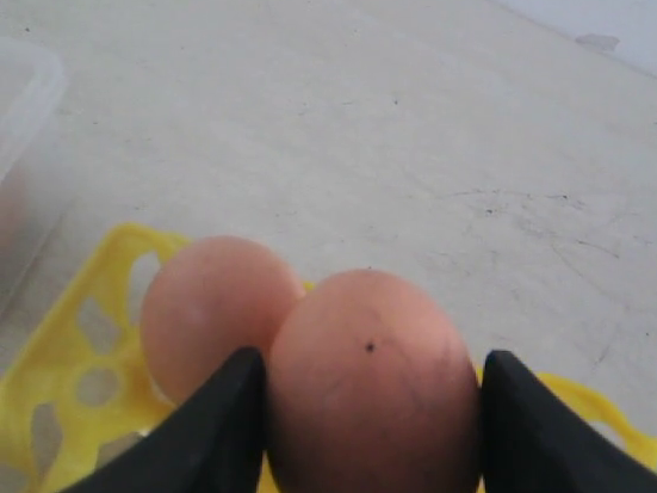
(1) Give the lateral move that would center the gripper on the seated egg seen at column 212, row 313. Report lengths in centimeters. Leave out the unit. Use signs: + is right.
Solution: -3.7
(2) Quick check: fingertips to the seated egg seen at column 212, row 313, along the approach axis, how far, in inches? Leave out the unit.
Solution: 0.7
